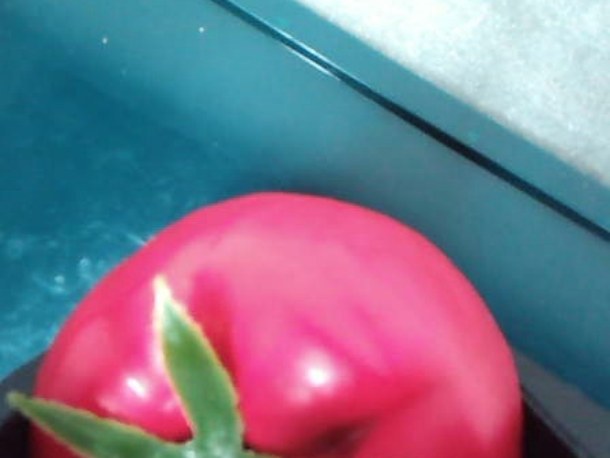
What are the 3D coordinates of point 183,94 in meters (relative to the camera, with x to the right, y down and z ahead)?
(-0.030, -0.033, 0.150)

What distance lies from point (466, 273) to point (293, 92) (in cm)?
6.0

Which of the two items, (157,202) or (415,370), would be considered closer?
(415,370)

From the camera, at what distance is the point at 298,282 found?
8.4 cm

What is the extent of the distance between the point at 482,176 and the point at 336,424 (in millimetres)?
90

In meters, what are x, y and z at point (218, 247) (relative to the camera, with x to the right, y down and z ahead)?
(-0.013, 0.003, 0.089)

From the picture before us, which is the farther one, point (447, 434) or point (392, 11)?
point (392, 11)

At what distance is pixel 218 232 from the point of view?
91 mm

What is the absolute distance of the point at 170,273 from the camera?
8.7cm

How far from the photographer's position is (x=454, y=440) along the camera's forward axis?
0.084m

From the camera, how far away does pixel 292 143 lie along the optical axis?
0.150 metres

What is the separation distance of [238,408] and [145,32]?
108 mm

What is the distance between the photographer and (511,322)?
0.147m

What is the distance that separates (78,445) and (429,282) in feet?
0.174

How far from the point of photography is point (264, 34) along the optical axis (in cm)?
15.3

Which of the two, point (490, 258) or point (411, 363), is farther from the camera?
point (490, 258)

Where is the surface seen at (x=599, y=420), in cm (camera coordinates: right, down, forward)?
(4.1, 2.7, 8.9)

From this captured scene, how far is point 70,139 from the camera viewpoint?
0.482 ft

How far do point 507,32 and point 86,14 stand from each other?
10.8 centimetres

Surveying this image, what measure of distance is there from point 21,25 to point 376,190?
9.8cm

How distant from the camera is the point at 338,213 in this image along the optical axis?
0.097 metres
